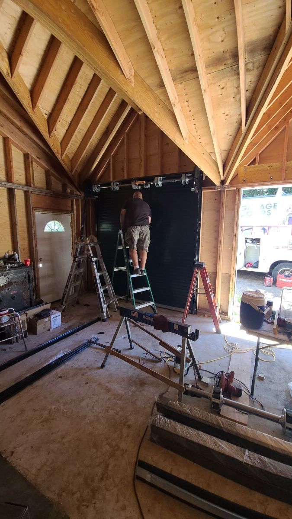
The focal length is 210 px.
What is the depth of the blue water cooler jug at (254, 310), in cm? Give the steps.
Opposite edges: (254, 290), (250, 329)
Real size ≈ 39.9 cm
Size in the image = √((254 − 250)² + (329 − 290)²) = 39 px
Depth = focal length × real size / size in the image = 210 × 39.9 / 39 = 214.8 cm
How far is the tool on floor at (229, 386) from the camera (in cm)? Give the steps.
Opposite edges: (216, 374), (241, 396)
Real size ≈ 33.8 cm
Size in the image = √((241 − 216)² + (396 − 374)²) = 33 px
Depth = focal length × real size / size in the image = 210 × 33.8 / 33 = 215.1 cm
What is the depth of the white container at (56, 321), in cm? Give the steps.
Opposite edges: (54, 310), (54, 328)
Real size ≈ 33.3 cm
Size in the image = 328 − 310 = 18 px
Depth = focal length × real size / size in the image = 210 × 33.3 / 18 = 388.5 cm
